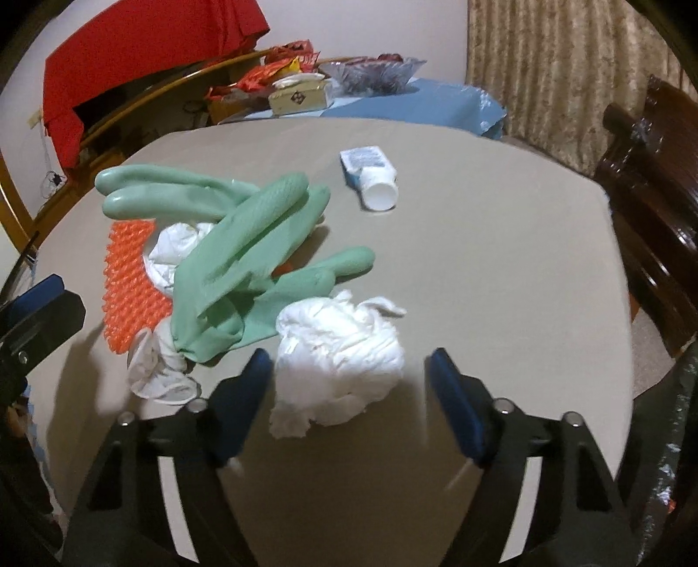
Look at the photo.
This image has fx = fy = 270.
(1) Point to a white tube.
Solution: (371, 176)
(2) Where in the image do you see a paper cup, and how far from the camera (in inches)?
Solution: Paper cup not visible.
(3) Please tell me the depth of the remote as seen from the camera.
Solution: Not in this picture.
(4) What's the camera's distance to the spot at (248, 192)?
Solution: 6.2 in.
